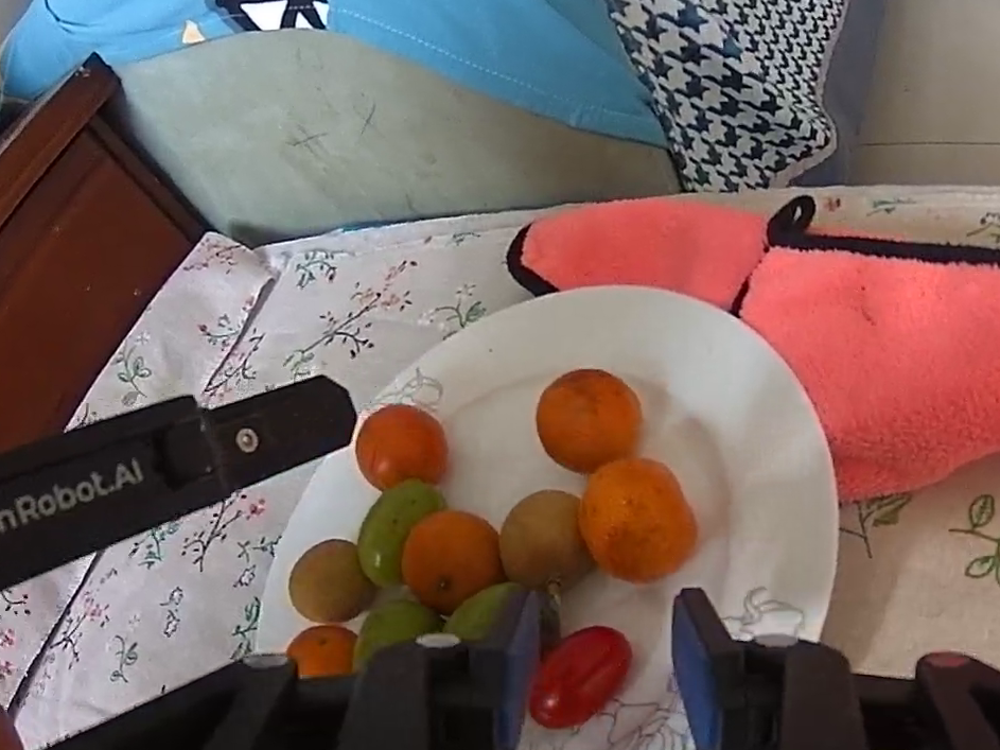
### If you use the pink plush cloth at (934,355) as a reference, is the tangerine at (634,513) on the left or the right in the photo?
left

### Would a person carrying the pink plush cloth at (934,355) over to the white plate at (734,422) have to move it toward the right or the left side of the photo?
left

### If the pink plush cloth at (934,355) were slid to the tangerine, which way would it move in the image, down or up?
down

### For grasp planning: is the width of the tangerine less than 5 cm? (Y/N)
Y

